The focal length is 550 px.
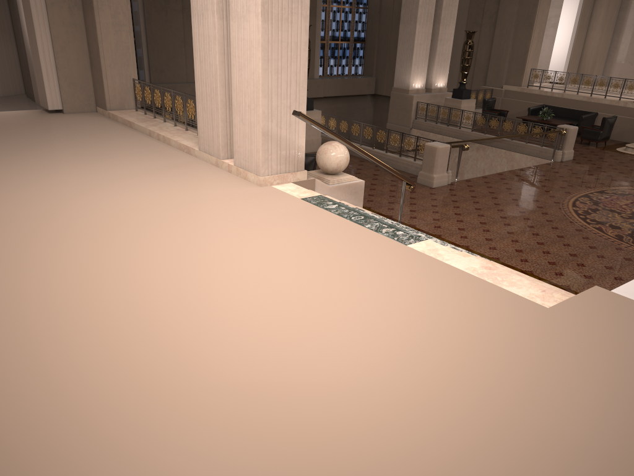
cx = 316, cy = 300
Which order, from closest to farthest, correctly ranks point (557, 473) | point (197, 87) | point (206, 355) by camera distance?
point (557, 473), point (206, 355), point (197, 87)

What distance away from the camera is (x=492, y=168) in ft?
49.5

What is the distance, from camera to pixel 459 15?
20.3 m

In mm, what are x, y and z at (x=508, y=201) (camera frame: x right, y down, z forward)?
(3640, -1877, 10361)

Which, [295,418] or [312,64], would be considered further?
[312,64]

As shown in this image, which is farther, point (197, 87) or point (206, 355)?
point (197, 87)

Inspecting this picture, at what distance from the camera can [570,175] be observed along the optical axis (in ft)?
40.9

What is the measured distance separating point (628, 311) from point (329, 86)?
20524mm

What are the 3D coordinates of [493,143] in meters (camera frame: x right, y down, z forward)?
(4.84, -4.30, 14.92)

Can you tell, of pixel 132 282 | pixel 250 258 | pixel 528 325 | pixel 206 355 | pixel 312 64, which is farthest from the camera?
pixel 312 64

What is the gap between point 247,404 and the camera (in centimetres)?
313

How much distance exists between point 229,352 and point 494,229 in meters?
6.53

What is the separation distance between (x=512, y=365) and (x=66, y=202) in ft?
16.8

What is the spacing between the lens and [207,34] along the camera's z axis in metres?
7.19

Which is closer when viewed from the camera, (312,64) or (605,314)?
(605,314)

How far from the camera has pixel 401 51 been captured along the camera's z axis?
16.6 meters

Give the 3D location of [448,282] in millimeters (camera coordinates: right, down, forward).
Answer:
(1138, -159, 4717)

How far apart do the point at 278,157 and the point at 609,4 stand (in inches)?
784

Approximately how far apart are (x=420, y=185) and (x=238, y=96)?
5.22m

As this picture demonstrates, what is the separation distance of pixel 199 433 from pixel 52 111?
10.8 meters

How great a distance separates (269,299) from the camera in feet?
14.1

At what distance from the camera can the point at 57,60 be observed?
10.7 m

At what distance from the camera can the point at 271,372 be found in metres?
3.42
